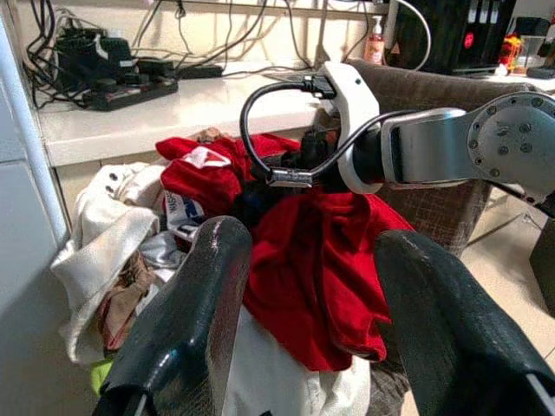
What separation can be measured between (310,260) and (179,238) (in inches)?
4.90

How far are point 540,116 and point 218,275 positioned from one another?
225mm

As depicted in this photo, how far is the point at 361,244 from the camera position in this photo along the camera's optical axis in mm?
361

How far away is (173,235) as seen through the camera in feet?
1.094

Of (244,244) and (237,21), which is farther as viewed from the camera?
(237,21)

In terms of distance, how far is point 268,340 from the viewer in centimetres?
28.7

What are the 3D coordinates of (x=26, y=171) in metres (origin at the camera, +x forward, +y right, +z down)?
(0.280, -0.204, -0.033)

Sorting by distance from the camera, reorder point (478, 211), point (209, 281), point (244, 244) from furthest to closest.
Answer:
point (478, 211) → point (244, 244) → point (209, 281)

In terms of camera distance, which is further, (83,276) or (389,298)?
(83,276)

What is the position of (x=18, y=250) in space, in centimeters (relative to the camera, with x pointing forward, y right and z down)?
(30.1, -22.6, 3.3)

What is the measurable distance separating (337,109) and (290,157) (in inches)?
2.25

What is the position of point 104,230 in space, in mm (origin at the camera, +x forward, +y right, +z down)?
(302, -152, 16)

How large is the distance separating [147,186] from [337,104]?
214 millimetres

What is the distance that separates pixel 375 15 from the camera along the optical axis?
4.086 feet

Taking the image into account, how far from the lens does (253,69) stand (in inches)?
43.83

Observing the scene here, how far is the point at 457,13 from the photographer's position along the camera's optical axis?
40.81 inches

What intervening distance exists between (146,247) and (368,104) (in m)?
0.236

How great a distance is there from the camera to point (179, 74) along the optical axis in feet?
3.120

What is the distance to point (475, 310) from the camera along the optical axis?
62 millimetres

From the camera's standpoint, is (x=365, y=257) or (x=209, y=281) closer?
(x=209, y=281)

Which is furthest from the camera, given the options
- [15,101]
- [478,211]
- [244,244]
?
[478,211]

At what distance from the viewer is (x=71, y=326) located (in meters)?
0.283

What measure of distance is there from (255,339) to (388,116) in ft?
0.691
